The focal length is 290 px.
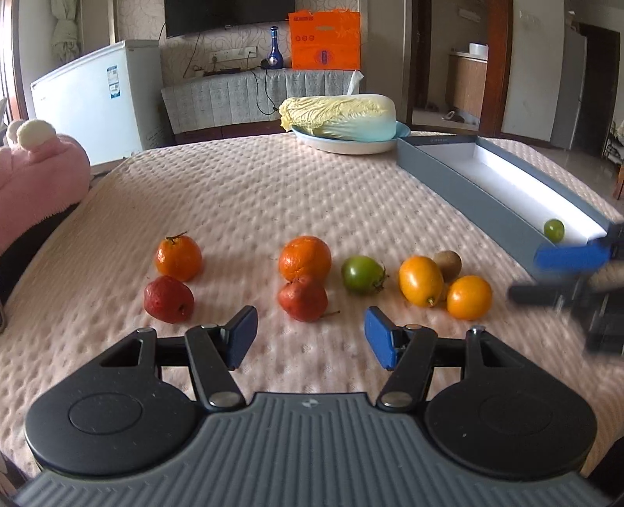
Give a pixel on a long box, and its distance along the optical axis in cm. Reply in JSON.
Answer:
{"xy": [468, 183], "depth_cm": 27.6}

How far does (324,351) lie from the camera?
0.174 m

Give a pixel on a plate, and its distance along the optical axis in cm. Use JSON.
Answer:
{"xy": [343, 144], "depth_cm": 40.8}

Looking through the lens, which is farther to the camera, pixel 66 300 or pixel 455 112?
pixel 455 112

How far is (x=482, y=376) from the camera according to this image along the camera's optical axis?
2.39 inches

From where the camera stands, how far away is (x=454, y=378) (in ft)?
0.482

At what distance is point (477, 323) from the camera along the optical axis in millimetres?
182

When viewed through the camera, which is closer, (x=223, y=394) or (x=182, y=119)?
(x=223, y=394)

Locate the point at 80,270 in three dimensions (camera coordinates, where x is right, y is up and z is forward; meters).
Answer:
(-0.237, -0.027, 0.230)

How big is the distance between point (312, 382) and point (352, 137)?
1.321 feet

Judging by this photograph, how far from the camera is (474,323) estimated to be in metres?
0.183

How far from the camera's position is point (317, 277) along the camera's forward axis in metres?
0.210

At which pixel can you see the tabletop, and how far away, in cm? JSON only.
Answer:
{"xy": [273, 195], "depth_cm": 33.6}

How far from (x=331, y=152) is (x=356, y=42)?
4.627 ft

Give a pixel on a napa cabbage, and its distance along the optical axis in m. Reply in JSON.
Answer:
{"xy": [339, 117], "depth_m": 0.437}

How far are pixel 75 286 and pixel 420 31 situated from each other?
378.7 cm

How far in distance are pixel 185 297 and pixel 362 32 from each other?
2196 millimetres

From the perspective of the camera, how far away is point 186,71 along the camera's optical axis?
1745 mm

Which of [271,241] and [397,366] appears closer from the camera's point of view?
[397,366]

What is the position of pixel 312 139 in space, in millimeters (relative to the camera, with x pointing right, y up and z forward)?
(3, 156, 414)

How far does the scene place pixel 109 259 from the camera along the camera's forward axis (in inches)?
9.62
